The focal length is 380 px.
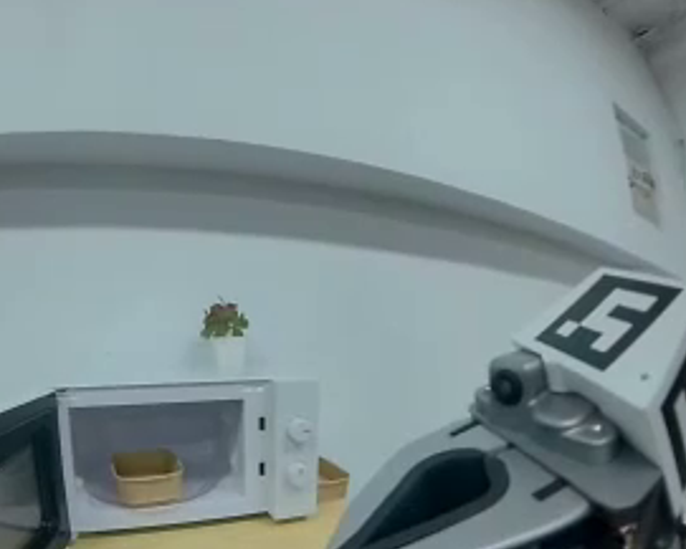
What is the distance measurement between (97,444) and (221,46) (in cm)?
97.8

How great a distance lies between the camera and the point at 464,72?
1260mm

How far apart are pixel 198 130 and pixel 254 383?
0.556 meters

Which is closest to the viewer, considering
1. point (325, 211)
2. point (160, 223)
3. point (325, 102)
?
point (160, 223)

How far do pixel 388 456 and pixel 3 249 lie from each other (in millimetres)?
1177

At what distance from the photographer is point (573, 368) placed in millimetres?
152

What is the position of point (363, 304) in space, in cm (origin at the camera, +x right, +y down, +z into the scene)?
(5.8, 8.4, 109.7)

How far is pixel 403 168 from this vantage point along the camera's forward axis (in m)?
1.036

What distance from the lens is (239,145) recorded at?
843mm

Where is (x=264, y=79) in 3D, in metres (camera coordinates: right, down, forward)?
(-0.166, -0.471, 0.895)

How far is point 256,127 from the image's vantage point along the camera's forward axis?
0.856m

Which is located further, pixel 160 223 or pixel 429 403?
pixel 429 403

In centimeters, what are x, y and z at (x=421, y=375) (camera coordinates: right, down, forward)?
(24.6, 29.9, 115.7)

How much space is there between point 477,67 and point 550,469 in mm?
1452

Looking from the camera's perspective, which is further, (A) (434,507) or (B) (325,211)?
(B) (325,211)

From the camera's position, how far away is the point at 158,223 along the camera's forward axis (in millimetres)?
865

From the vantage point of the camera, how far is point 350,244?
3.642 ft

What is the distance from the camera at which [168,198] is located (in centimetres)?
88.8

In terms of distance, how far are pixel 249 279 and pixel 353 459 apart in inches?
22.83

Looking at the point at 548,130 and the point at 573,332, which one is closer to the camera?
the point at 573,332

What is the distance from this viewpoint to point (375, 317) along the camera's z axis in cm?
111.0

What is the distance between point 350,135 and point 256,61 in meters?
0.285

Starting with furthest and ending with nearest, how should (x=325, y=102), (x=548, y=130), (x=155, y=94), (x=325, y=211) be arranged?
(x=548, y=130) > (x=325, y=211) > (x=325, y=102) > (x=155, y=94)
